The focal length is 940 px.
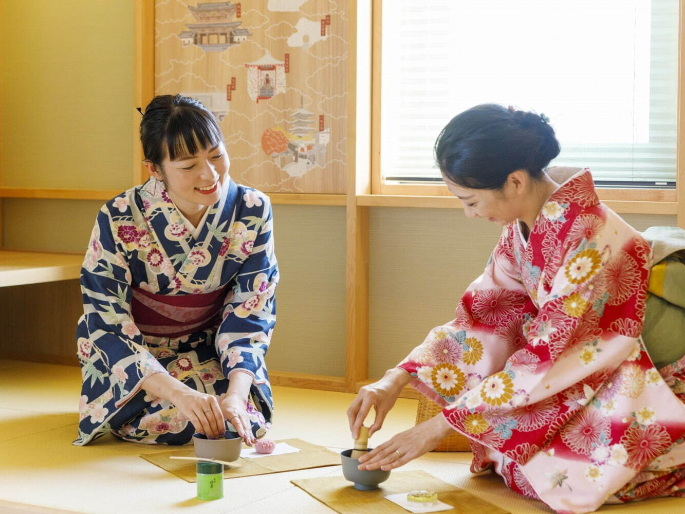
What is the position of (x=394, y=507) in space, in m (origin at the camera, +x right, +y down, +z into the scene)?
(0.12, 0.58, 2.18)

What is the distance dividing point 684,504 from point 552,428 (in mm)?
381

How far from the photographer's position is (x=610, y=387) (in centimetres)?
220

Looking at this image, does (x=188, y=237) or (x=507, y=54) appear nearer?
(x=188, y=237)

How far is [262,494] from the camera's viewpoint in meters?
2.32

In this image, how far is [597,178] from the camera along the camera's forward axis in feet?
11.6

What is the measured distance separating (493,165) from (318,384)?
74.5 inches

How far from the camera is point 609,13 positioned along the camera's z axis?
344 cm

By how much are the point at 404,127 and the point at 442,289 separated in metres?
0.70

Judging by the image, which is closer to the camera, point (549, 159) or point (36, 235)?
point (549, 159)

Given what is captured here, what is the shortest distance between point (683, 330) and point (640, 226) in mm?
1170

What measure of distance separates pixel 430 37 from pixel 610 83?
0.75 m

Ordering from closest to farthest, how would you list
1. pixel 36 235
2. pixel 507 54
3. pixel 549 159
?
pixel 549 159, pixel 507 54, pixel 36 235

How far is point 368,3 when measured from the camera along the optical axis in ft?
12.5

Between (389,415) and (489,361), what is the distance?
3.06 feet

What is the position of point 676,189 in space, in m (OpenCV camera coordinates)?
(1.18, -0.24, 3.29)

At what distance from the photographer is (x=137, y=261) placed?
2.95 m

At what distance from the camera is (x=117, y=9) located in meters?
4.32

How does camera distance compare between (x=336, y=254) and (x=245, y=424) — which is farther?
(x=336, y=254)

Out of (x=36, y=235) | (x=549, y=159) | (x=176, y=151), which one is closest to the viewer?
(x=549, y=159)

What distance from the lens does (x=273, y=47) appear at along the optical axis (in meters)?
3.95

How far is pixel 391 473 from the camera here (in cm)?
248

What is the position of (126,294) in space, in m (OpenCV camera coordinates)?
(-0.67, 0.12, 2.93)
